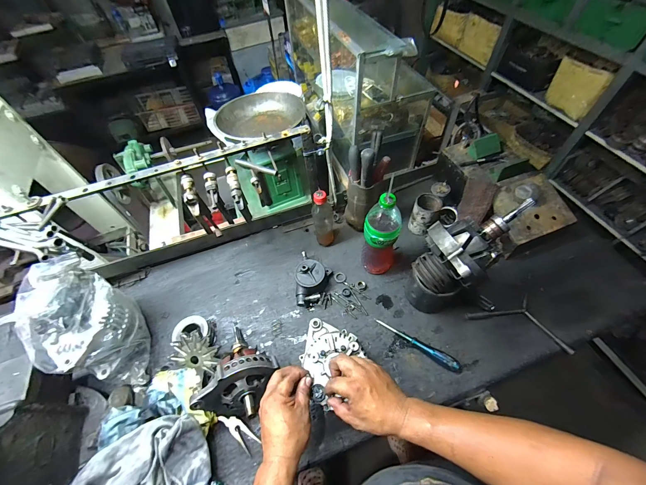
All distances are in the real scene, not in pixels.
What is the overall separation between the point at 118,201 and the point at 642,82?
6.418ft

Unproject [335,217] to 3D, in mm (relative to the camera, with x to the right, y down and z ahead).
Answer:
(37, -76, 837)

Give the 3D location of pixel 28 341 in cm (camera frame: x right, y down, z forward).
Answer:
(-52.3, 17.6, 49.2)

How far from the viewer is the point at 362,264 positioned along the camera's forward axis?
764 mm

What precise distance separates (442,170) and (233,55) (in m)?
2.376

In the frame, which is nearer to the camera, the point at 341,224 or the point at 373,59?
the point at 373,59

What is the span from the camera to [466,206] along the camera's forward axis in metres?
0.746

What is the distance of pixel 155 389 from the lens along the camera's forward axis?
59.3 centimetres

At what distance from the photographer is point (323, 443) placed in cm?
55.7

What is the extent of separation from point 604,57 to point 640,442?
164.0 centimetres

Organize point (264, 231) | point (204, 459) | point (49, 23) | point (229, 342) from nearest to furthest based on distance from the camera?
point (204, 459), point (229, 342), point (264, 231), point (49, 23)

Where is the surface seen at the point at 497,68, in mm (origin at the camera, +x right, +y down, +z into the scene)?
(976, -972, 1548)

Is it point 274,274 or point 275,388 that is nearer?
point 275,388

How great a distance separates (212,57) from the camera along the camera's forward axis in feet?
7.656

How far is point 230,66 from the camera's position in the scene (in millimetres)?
2433

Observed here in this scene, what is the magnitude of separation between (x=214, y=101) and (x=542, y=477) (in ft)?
9.165

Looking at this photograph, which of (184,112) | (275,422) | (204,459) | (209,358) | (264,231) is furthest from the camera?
(184,112)

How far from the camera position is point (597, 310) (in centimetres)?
71.1

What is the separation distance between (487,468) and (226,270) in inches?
26.93

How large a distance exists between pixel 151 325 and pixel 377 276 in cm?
59.8

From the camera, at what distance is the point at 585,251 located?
735 mm

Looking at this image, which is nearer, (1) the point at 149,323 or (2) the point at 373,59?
(2) the point at 373,59

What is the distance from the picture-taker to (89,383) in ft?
2.036
